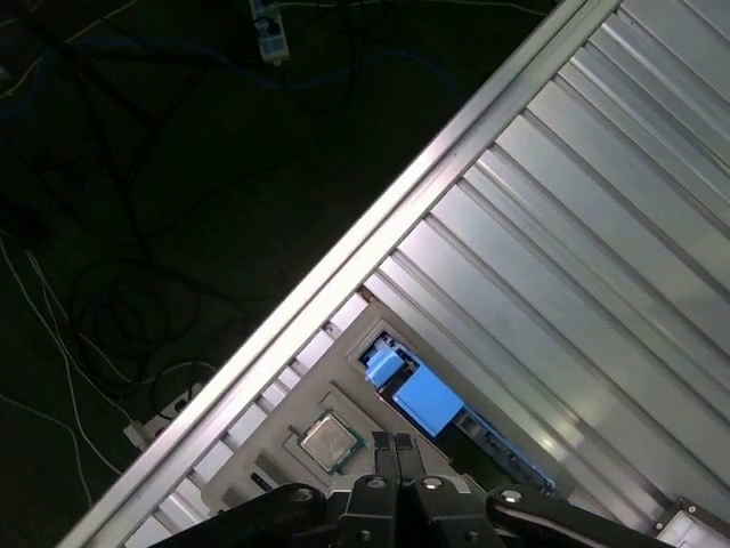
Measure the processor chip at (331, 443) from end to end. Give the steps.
Actual size: about 3.7 cm
Endpoints: (313, 425), (347, 459)
Size in pixels = sqrt((347 - 313)^2 + (459 - 425)^2) = 48 px
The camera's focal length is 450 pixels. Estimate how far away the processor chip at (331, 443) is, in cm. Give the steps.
Distance = focal length * actual size / size in pixels = 450 * 3.7 / 48 = 34.7 cm
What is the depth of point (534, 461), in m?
0.354
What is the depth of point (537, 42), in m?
0.372
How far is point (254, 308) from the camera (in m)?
1.189
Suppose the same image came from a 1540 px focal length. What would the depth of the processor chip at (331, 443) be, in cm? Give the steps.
Distance = focal length * actual size / size in pixels = 1540 * 3.7 / 48 = 118.7 cm
